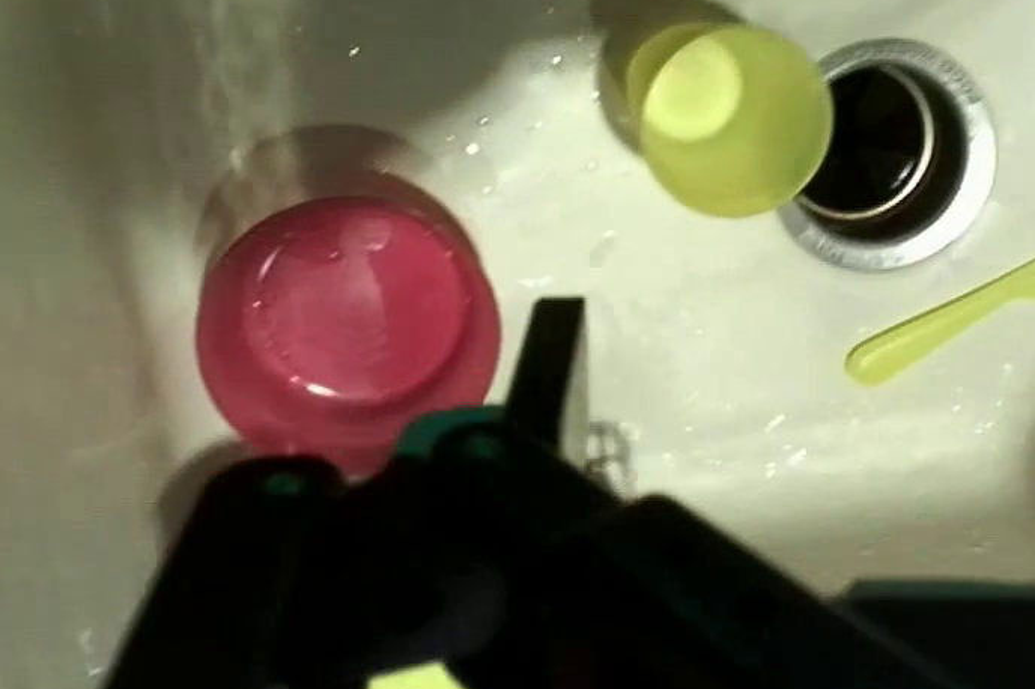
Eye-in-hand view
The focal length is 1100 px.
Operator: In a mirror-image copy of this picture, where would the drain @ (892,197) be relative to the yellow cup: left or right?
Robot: Left.
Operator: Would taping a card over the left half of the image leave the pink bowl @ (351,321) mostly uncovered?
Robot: No.
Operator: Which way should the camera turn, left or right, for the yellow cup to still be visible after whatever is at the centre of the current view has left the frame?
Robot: Right.
